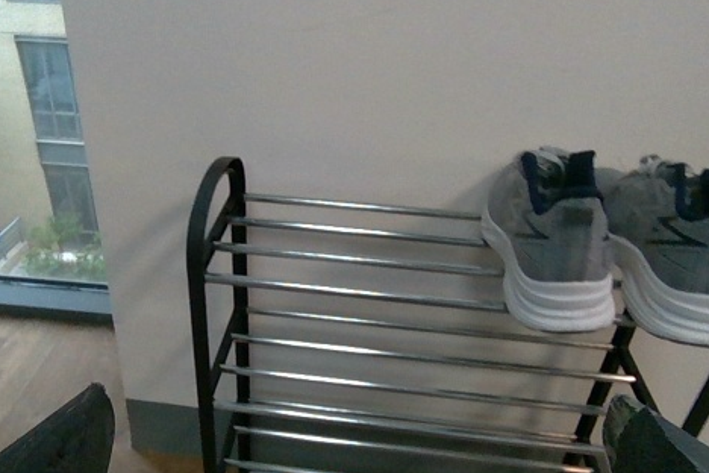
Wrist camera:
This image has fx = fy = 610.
(1) Set the gripper width for the grey knit sneaker at <544, 219>: how wide is it? Use a full sentence.
Solution: Width-wise, the grey knit sneaker at <544, 219> comes in at 9.4 cm.
(2) At what distance from the camera does the shoe rack appear? Use a full sentence.
Solution: The estimated depth of the shoe rack from the camera is 72.6 cm.
